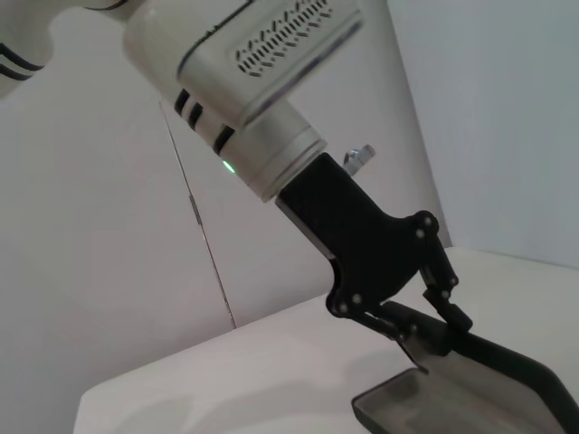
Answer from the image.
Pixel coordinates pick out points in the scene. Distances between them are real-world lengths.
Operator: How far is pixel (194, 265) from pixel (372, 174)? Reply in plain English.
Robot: The vector from pixel (194, 265) to pixel (372, 174) has a length of 32.4 cm.
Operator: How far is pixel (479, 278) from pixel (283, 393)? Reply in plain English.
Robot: The vector from pixel (479, 278) to pixel (283, 393) has a length of 32.4 cm.
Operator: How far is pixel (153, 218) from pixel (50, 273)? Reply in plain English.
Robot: The vector from pixel (153, 218) to pixel (50, 273) has a length of 16.2 cm.
